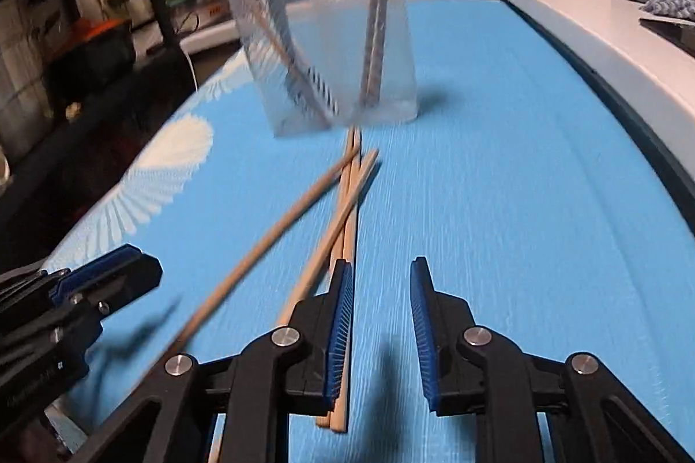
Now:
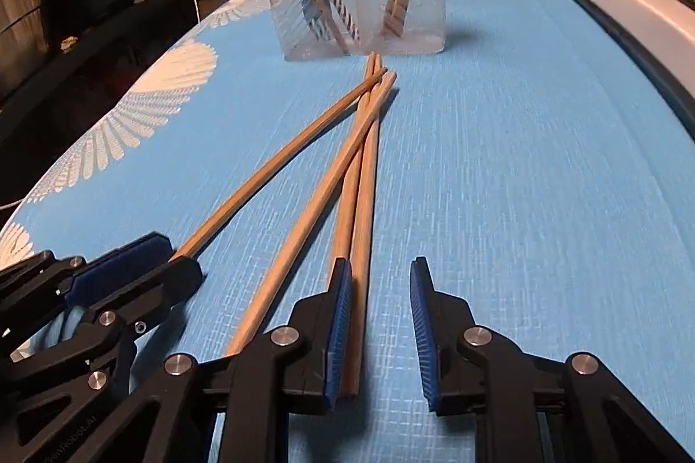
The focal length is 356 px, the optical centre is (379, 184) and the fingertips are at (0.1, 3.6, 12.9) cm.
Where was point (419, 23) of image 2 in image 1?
[394, 92]
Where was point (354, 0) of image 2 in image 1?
[331, 78]
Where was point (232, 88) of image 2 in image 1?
[227, 168]
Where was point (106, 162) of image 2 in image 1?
[119, 236]
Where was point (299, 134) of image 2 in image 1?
[289, 209]
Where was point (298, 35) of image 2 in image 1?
[284, 111]
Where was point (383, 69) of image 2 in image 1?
[362, 141]
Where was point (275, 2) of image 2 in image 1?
[260, 83]
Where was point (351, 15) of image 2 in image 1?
[330, 90]
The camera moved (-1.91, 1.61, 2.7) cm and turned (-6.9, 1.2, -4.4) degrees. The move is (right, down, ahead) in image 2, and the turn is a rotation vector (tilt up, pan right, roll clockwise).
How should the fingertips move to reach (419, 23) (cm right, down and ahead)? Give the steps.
Match in image 1: (394, 92)
Lens distortion: too large to triangulate
Depth ~ 25.7 cm
Right of the camera ~ 3.1 cm
Down from the camera ~ -12.6 cm
Offset = (right, down, depth) - fingertips = (3.1, -12.6, 25.7) - (0.1, 3.6, 12.9) = (3.0, -16.2, 12.8) cm
Between the fingers? no
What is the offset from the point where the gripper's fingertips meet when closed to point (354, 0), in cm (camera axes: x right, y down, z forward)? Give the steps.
Match in image 1: (331, 78)
Lens distortion: too large to triangulate
Depth ~ 25.0 cm
Right of the camera ~ -2.0 cm
Down from the camera ~ -14.3 cm
Offset = (right, down, depth) - fingertips = (-2.0, -14.3, 25.0) - (0.1, 3.6, 12.9) = (-2.1, -17.9, 12.1) cm
Between the fingers? no
